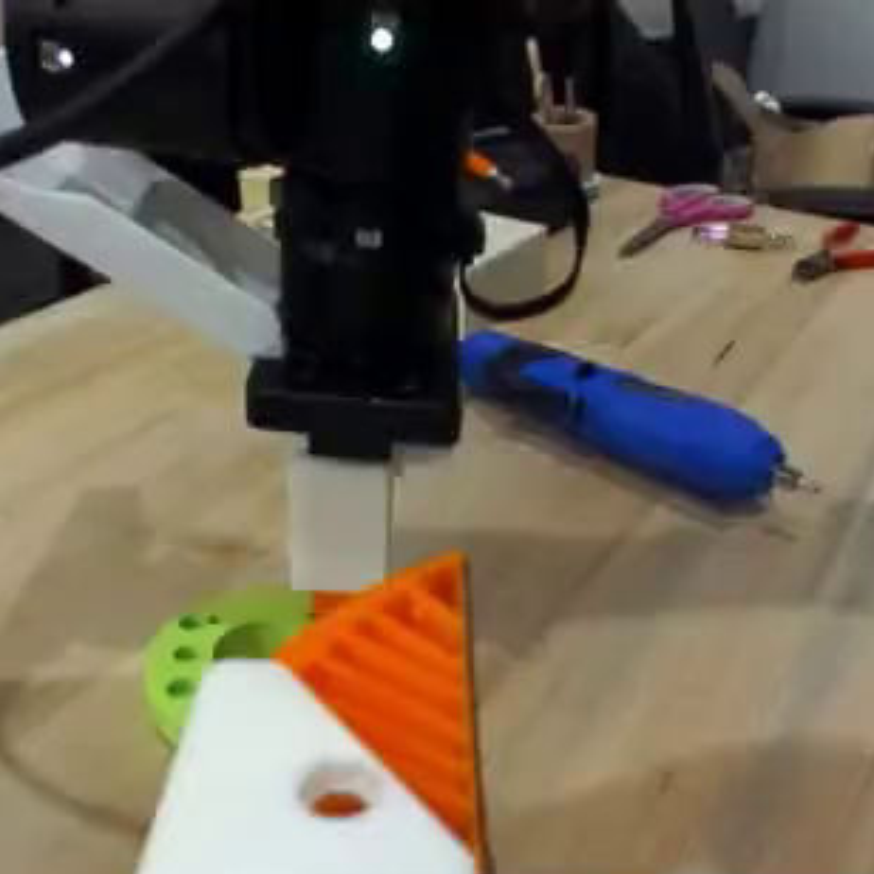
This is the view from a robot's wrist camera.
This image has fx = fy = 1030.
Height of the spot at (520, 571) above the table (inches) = 0.0
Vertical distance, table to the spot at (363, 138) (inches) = 8.3
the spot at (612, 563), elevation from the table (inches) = 0.0
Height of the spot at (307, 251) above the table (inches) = 7.0
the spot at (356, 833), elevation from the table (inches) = 7.7
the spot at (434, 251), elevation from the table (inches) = 6.9
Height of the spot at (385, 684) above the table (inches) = 7.1
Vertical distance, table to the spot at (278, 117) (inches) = 8.5
